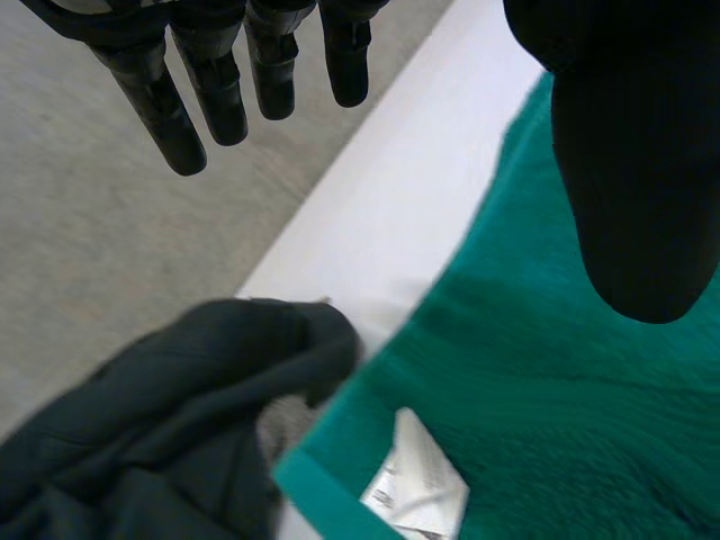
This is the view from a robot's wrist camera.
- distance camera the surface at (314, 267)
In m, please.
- ~0.475 metres
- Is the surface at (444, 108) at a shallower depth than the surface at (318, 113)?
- yes
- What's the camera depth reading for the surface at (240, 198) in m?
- ~0.644 metres
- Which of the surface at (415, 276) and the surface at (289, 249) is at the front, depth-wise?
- the surface at (415, 276)
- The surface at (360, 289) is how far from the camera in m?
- ~0.366 metres
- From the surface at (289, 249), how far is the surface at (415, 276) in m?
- ~0.300 metres
